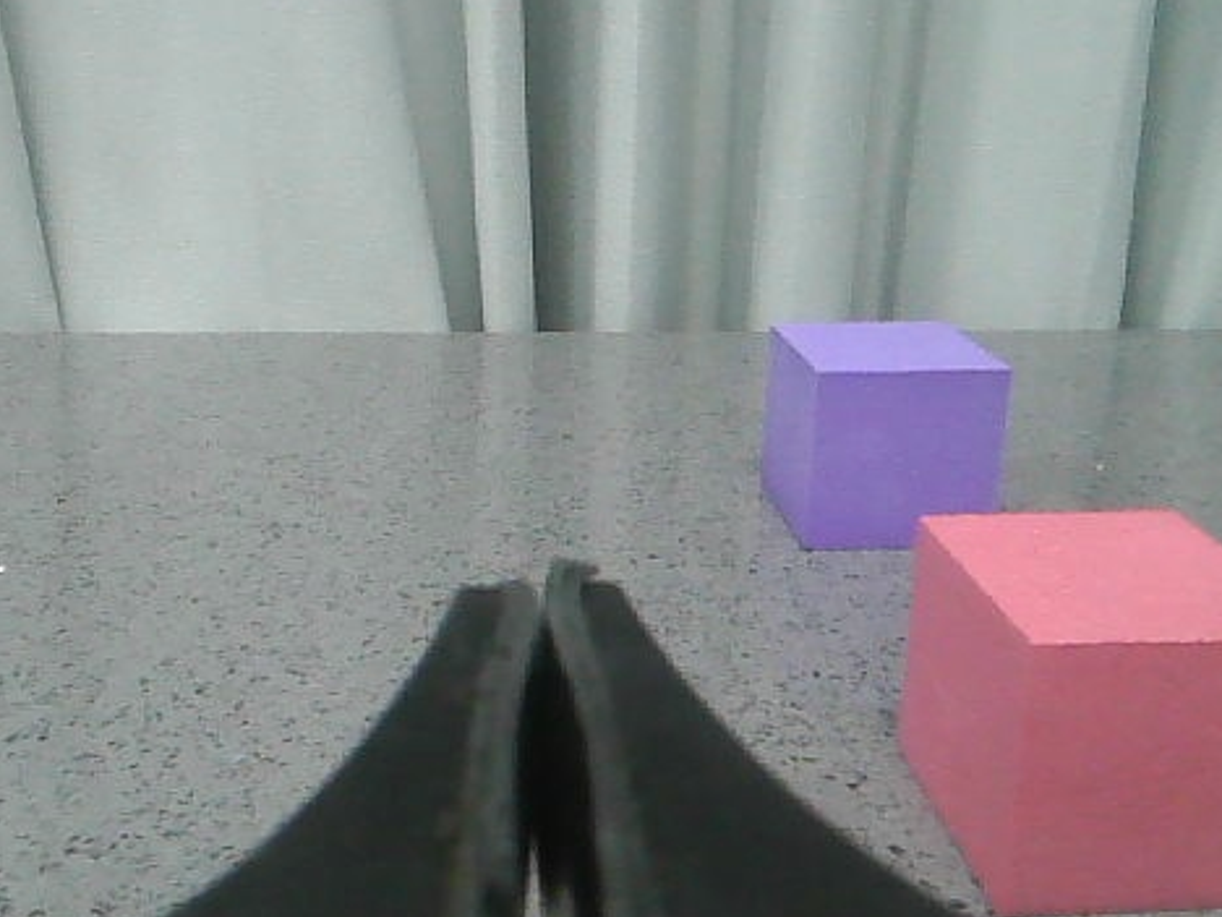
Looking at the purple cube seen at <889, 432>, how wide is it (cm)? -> 8.2 centimeters
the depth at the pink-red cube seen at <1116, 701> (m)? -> 0.236 meters
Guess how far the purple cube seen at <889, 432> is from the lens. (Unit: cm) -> 39.6 centimeters
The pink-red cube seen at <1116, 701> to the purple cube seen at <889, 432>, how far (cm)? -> 16.6 centimeters
